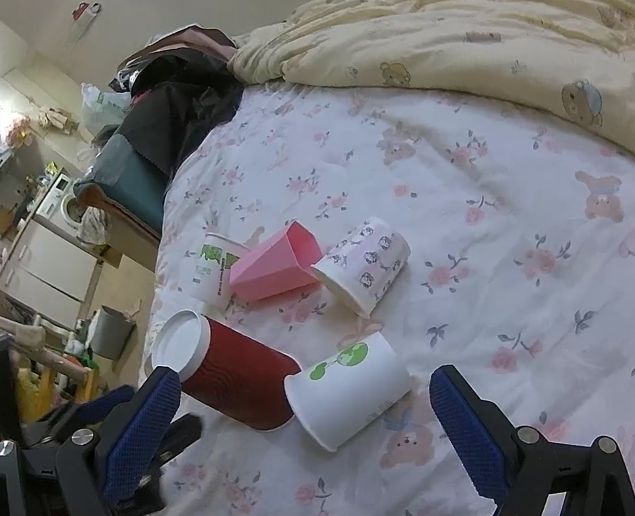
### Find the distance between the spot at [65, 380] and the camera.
1.584 meters

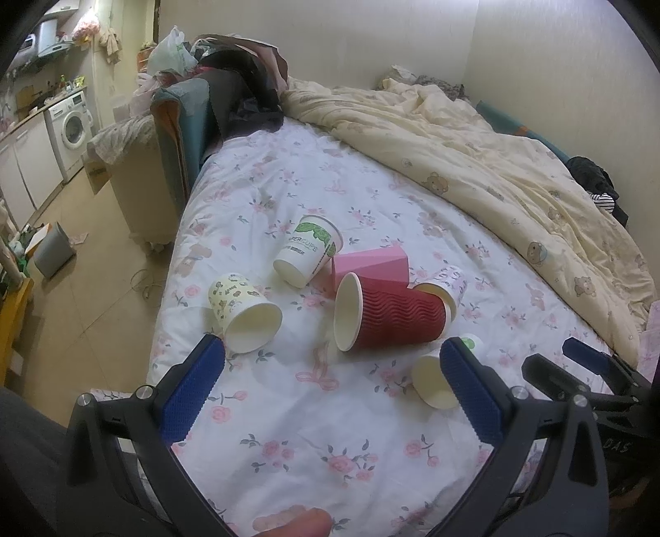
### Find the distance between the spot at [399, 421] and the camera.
0.233 meters

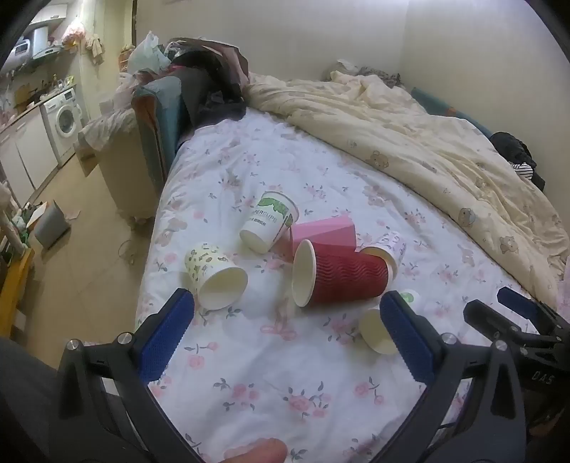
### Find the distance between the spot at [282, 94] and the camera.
0.770 meters

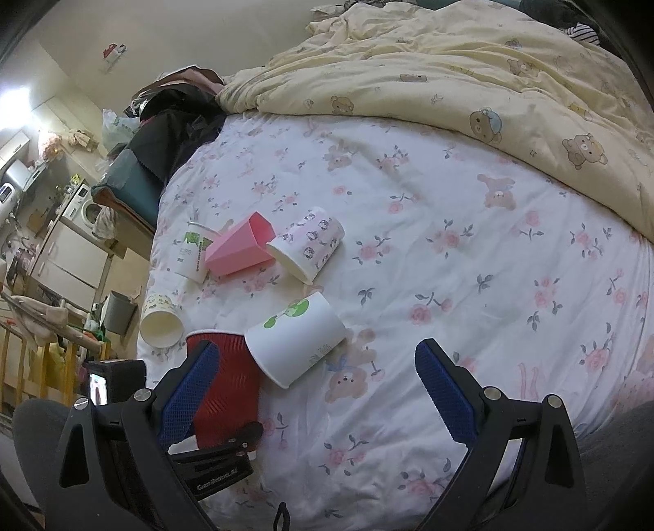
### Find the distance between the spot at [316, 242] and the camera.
0.267 meters

